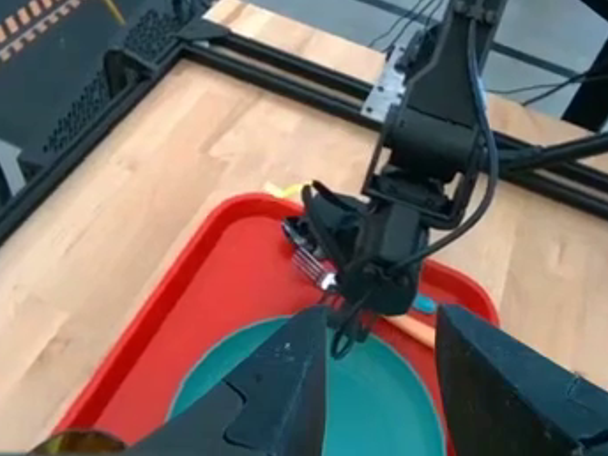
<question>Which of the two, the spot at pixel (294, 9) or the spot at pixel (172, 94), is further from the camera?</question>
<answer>the spot at pixel (294, 9)</answer>
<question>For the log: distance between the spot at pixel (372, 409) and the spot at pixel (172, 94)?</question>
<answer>about 50.6 cm</answer>
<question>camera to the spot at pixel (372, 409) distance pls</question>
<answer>about 55.5 cm</answer>
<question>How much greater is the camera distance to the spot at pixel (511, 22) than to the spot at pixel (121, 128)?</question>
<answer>about 181.1 cm</answer>
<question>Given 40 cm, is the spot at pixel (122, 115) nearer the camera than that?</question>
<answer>no</answer>
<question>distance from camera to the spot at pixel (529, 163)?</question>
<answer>about 75.7 cm</answer>
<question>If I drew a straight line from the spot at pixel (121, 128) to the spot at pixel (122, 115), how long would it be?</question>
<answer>about 2.0 cm</answer>
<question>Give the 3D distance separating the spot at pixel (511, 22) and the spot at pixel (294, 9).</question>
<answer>about 100.4 cm</answer>
